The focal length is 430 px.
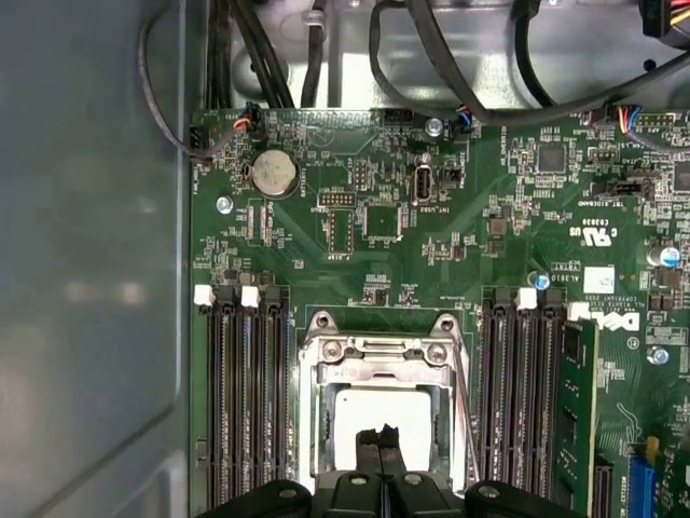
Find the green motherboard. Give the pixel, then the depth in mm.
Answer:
[367,216], 192 mm

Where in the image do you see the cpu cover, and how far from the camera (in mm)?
(378,350), 189 mm

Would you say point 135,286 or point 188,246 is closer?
point 135,286

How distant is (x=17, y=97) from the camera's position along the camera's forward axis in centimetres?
10.6

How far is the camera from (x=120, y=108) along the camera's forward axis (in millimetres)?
147

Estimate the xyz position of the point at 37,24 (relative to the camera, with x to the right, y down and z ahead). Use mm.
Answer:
(-81, -63, 111)

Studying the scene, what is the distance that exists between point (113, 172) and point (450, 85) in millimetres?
120

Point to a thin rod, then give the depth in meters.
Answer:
(463, 389), 0.186 meters

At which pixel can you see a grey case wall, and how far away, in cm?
(86, 270), 13.2 cm

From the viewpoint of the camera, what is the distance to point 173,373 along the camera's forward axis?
0.189m

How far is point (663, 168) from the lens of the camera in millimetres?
183

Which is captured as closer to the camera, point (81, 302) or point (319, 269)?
point (81, 302)

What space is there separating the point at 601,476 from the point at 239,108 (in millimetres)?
226

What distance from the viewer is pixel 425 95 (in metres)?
0.202

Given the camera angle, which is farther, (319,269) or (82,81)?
(319,269)

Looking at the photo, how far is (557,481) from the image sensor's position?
0.182 meters

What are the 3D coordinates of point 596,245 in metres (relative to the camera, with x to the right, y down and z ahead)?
(0.111, -0.009, 0.186)

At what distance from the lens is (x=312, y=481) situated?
19.7cm

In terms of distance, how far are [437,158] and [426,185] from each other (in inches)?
0.75

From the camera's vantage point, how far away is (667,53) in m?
0.194

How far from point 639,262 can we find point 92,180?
21.7 cm
